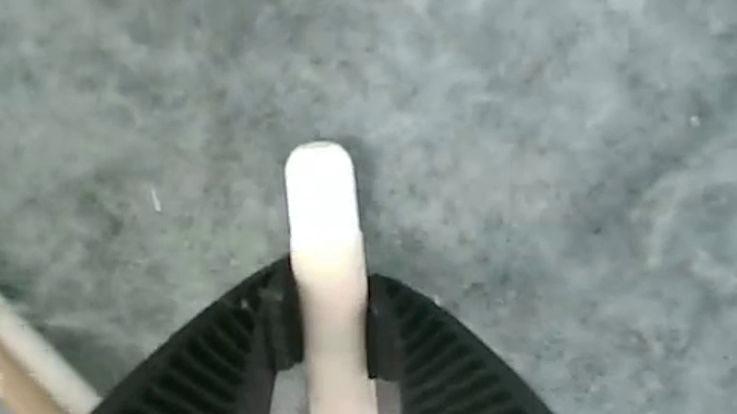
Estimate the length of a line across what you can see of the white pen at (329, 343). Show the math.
Physical size ≈ 1.0 cm
Edge pixels: (305, 346), (364, 340)
Apparent size = √((364 - 305)² + (346 - 340)²) = 59 px
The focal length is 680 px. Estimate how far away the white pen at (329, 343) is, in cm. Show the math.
Distance = focal length × physical size / apparent size = 680 × 1.0 / 59 = 11.5 cm
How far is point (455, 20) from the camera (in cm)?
11.0
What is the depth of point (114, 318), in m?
0.122
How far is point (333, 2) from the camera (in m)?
0.109
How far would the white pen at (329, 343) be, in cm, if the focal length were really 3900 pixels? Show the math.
Distance = focal length × physical size / apparent size = 3900 × 1.0 / 59 = 66.1 cm
